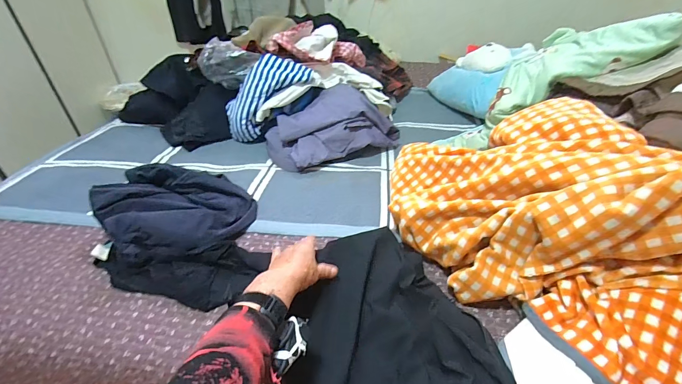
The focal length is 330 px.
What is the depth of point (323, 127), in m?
0.898
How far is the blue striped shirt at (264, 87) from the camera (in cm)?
99.7
